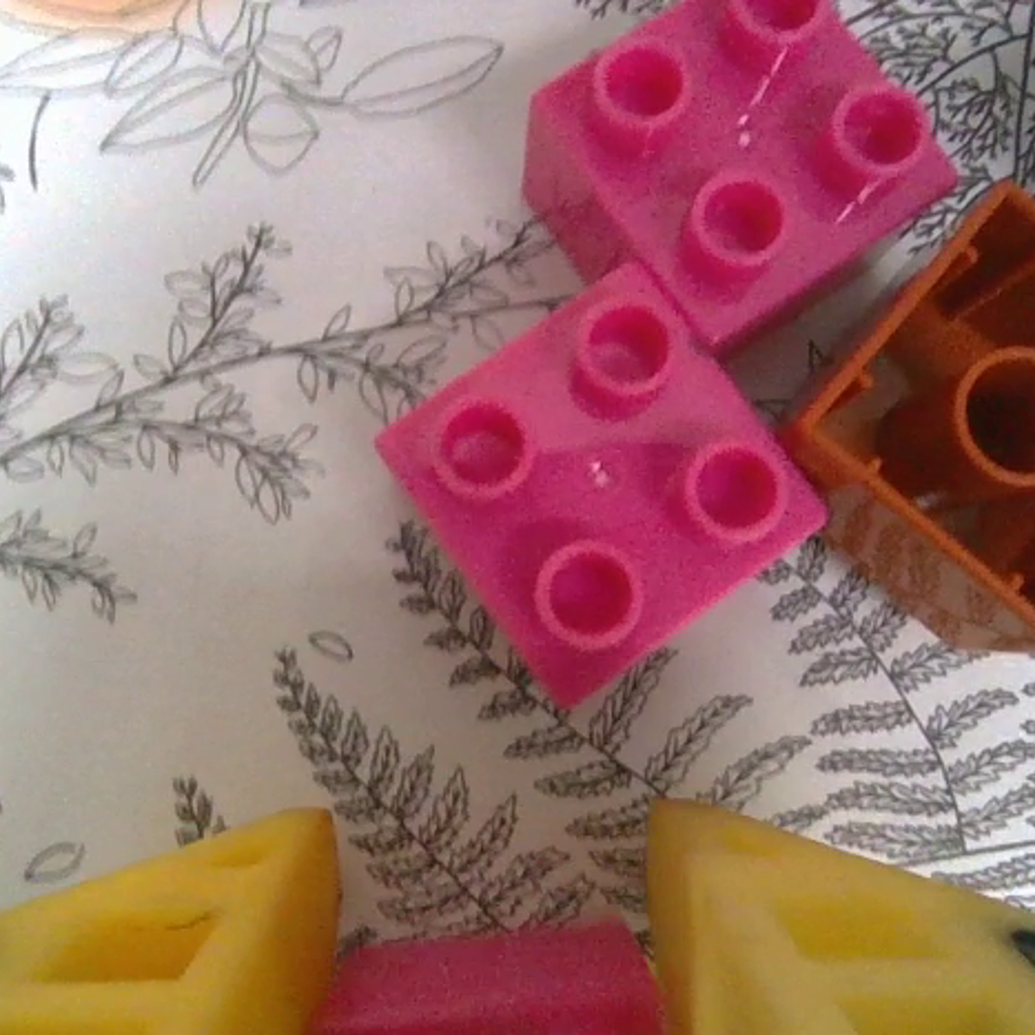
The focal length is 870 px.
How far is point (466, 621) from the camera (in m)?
0.099
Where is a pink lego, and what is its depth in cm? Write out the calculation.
Position in the image: (546, 996)
Opposite edges: (331, 992), (657, 992)
Span in the image = 657 - 331 = 326 px
Real span ≈ 3.2 cm
Depth = focal length * real span / span in the image = 870 * 3.2 / 326 = 8.5 cm
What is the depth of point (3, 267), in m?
0.103
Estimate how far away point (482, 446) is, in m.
0.080
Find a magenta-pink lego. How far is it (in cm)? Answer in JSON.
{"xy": [732, 149], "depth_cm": 8.4}
